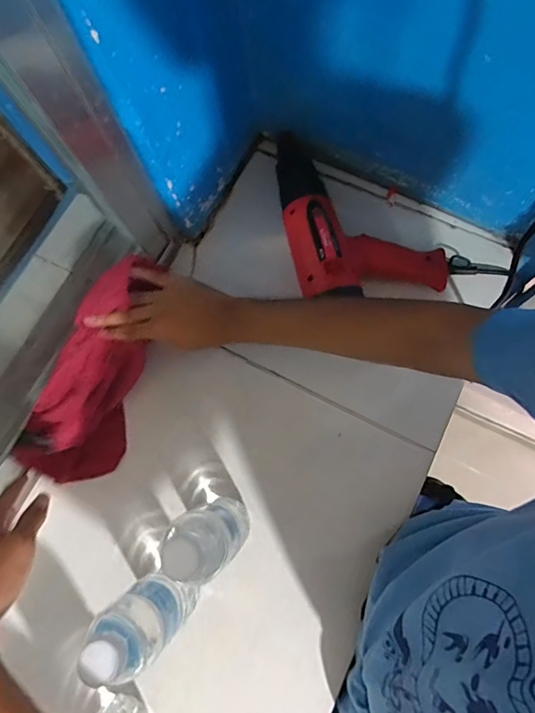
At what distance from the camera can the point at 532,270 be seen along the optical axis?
585 millimetres

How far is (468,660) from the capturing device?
0.29 metres

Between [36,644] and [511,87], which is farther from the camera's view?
[36,644]

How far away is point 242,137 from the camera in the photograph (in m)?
0.63

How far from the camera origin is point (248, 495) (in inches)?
22.13

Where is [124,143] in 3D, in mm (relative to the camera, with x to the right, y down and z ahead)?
(-136, -205, 446)

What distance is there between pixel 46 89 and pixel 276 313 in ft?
0.90

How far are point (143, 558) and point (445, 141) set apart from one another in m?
0.59

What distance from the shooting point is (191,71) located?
1.522ft

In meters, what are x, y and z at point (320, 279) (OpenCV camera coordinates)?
(0.063, -0.091, 0.540)

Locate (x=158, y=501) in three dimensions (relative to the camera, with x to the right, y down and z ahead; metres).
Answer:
(-0.128, 0.171, 0.577)

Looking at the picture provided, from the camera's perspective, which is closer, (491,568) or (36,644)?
(491,568)

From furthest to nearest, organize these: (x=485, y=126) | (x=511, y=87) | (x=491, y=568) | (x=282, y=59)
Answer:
(x=282, y=59), (x=485, y=126), (x=511, y=87), (x=491, y=568)

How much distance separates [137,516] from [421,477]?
0.34 m

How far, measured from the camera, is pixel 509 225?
57.1cm

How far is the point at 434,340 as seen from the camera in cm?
40.2

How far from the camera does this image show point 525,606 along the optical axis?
262mm

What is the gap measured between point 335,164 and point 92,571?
0.60 metres

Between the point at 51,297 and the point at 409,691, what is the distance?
58.2 cm

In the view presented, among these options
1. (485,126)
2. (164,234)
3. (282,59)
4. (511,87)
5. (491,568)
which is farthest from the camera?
(164,234)

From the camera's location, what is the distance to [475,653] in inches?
11.39

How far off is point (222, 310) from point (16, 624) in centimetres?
41.4

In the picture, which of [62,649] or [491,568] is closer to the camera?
[491,568]
